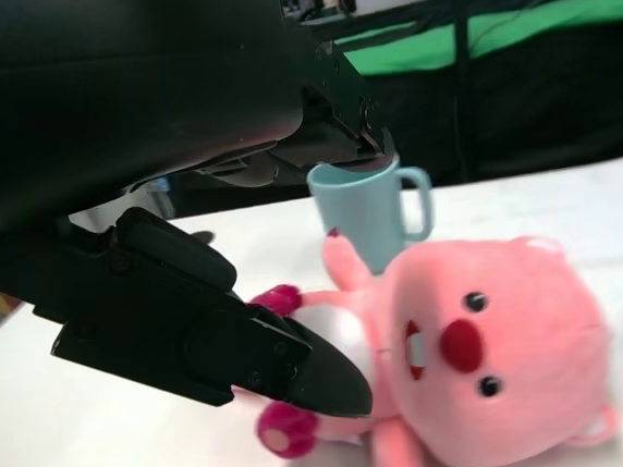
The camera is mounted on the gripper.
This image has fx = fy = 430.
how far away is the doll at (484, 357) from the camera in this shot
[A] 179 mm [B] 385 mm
[A]
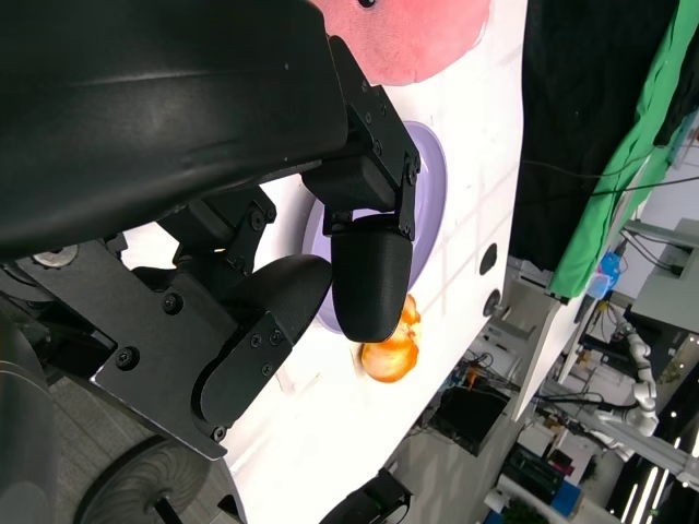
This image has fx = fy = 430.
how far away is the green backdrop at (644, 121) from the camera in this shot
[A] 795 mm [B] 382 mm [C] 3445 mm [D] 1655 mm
[A]
